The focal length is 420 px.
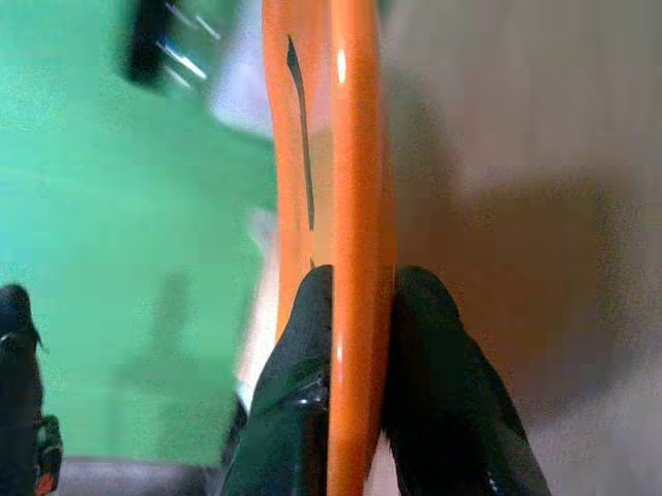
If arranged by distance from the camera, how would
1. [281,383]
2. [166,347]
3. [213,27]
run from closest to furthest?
1. [281,383]
2. [213,27]
3. [166,347]

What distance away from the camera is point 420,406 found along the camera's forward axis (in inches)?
2.40

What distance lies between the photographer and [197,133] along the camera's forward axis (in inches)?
15.04

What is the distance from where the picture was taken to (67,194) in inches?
14.48

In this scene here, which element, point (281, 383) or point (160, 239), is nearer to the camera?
point (281, 383)

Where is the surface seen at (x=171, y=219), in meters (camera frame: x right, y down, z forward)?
(-0.151, -0.023, 0.395)

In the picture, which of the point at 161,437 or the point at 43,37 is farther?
the point at 161,437

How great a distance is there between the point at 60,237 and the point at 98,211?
0.132 ft

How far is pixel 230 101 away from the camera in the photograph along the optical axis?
0.997 feet

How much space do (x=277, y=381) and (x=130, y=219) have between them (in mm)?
370

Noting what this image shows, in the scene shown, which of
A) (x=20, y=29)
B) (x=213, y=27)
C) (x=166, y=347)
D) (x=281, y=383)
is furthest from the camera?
(x=166, y=347)

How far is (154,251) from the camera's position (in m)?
0.398

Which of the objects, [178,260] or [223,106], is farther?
[178,260]

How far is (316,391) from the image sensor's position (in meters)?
0.060

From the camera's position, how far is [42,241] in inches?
14.60

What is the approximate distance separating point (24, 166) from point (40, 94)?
0.204 feet

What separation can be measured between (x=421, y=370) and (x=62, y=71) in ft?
1.310

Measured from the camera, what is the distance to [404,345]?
2.65 inches

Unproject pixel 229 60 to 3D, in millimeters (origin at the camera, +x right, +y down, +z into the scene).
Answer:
(-69, -123, 280)

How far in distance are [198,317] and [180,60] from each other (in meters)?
0.247

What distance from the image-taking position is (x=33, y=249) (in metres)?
0.370

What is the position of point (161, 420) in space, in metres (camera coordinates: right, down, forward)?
(-0.179, 0.187, 0.441)

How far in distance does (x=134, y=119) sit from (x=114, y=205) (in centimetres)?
7.9
